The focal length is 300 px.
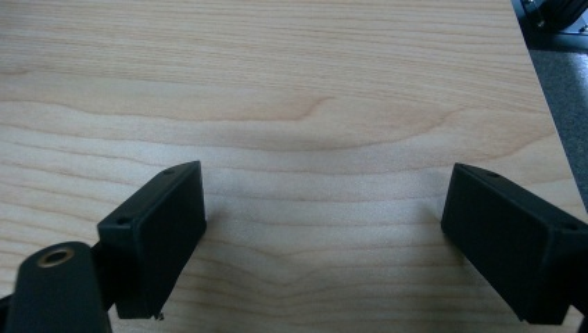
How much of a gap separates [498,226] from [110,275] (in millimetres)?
86

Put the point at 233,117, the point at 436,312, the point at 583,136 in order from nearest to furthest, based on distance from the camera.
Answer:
the point at 436,312 → the point at 233,117 → the point at 583,136

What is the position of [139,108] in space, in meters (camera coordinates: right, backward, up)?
(-0.066, -0.128, 0.024)

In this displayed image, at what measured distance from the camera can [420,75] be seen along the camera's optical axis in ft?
0.44

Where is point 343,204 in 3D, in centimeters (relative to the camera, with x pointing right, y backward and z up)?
(1.8, -10.8, -1.4)

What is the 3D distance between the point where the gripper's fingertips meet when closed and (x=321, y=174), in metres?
0.004

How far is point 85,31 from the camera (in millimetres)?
150

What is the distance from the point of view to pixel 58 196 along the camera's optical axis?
0.11 metres

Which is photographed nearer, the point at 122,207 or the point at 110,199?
the point at 122,207

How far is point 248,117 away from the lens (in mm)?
125

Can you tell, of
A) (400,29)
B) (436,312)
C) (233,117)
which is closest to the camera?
(436,312)

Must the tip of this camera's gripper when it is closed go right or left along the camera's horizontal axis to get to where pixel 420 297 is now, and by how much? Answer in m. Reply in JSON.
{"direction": "right", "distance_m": 0.031}

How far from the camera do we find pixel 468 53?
0.14 meters

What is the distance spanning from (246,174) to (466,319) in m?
0.09

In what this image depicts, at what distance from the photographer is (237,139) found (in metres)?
0.12

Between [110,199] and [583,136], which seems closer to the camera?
[110,199]

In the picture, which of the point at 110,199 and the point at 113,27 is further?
the point at 113,27

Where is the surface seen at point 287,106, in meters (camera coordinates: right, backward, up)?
(-0.002, -0.127, 0.025)

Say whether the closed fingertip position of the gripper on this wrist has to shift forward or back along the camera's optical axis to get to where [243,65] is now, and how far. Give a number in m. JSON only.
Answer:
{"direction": "forward", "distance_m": 0.026}

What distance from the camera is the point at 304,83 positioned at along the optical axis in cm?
13.3

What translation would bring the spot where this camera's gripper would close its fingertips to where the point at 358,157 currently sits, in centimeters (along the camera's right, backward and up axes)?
(1.6, -0.4, 1.0)

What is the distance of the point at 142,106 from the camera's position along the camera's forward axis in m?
0.13

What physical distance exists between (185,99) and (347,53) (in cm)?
7.6

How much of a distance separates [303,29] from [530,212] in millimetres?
124

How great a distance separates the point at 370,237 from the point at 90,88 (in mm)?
135

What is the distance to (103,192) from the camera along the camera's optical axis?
0.365 feet

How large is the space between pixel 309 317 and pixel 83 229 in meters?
0.08
